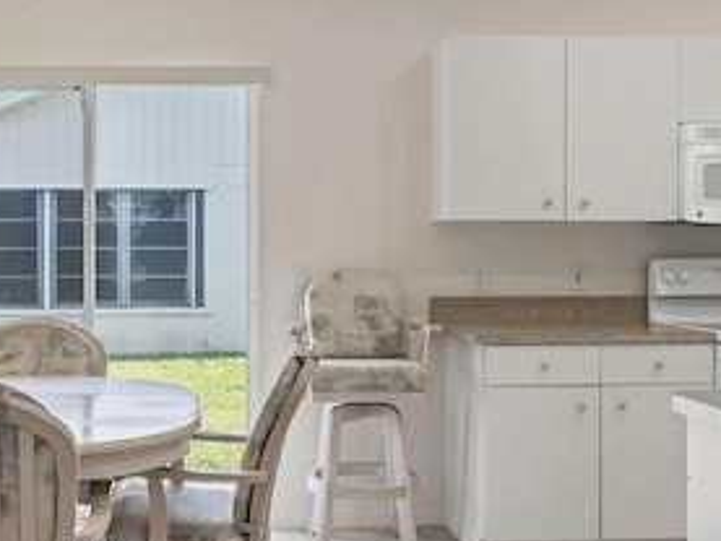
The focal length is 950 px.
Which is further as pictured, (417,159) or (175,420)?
(417,159)

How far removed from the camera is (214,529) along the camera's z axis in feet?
8.34

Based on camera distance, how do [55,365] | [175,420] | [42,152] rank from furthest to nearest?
1. [42,152]
2. [55,365]
3. [175,420]

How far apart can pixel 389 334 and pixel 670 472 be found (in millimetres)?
1179

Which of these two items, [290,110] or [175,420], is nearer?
[175,420]

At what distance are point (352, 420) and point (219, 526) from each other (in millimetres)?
1289

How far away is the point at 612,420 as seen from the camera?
3.87 meters

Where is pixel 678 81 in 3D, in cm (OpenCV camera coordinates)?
(126, -77, 408)

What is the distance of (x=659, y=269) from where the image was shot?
4.32m

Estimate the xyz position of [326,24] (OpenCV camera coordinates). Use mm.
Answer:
(-156, -1084, 4187)

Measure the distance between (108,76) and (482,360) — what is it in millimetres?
1952

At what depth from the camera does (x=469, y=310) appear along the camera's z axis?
426 cm

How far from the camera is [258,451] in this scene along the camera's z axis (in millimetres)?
2529

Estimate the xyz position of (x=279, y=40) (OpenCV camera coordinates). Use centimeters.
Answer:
(-36, -101, 415)

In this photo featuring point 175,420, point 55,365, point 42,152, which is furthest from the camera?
point 42,152

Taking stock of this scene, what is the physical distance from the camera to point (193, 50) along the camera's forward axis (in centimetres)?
407

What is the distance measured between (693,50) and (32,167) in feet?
9.23

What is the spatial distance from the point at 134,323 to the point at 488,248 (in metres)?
1.61

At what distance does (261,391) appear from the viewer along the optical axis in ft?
13.8

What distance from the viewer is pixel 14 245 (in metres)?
4.05

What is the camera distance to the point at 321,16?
13.7ft

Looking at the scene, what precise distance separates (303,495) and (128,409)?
5.70ft
